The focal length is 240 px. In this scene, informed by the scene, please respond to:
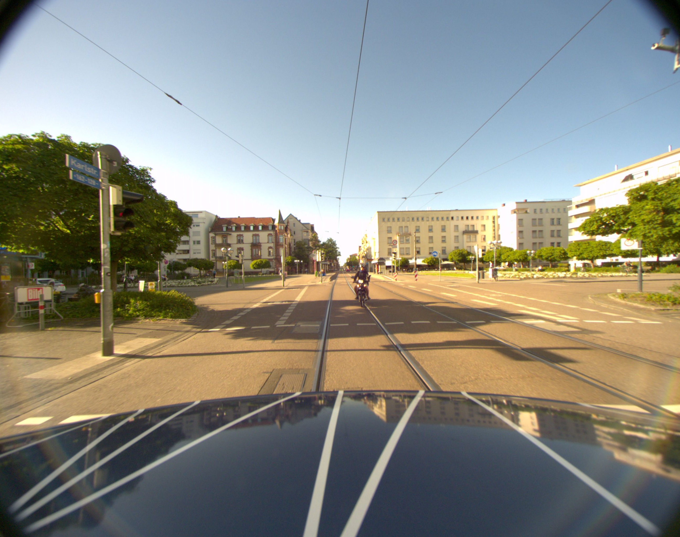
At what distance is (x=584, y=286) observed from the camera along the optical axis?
16.5 m

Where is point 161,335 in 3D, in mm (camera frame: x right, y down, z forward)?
(-4907, 1749, 6523)

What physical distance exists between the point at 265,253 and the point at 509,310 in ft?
234

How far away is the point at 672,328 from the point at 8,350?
15.6m

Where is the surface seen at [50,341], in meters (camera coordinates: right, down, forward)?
(-6.94, 1.68, 5.69)

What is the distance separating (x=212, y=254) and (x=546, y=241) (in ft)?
314

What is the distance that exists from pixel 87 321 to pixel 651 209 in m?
19.8

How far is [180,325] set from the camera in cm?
750

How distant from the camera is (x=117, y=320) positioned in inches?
299

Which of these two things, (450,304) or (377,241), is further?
(377,241)

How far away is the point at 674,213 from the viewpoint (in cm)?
862

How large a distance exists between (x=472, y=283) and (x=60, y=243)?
2478 centimetres

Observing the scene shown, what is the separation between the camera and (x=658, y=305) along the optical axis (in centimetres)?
825

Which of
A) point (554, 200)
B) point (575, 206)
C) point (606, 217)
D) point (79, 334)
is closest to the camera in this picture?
point (79, 334)

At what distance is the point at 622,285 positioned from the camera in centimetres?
1636

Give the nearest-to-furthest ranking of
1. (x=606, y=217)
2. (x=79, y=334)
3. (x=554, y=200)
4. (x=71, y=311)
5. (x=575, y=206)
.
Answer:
1. (x=79, y=334)
2. (x=71, y=311)
3. (x=606, y=217)
4. (x=575, y=206)
5. (x=554, y=200)

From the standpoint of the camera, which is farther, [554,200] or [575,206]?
[554,200]

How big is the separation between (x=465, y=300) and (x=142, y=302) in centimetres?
1306

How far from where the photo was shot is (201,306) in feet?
40.1

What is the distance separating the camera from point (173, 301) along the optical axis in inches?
338

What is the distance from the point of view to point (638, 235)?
890 cm

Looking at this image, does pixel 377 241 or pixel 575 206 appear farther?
pixel 377 241

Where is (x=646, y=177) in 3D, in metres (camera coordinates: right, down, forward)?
(51.27, -15.69, 40.09)
